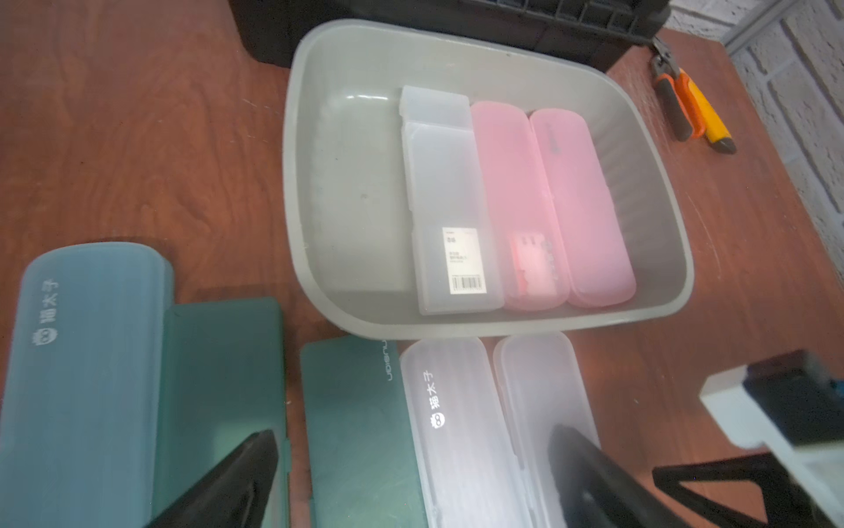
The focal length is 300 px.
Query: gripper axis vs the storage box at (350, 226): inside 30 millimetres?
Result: nope
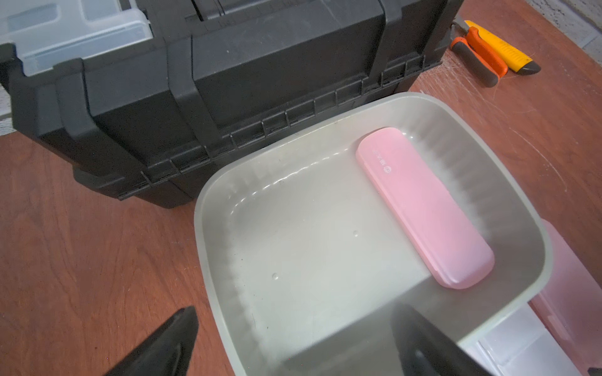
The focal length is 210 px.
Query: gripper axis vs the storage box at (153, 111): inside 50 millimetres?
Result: nope
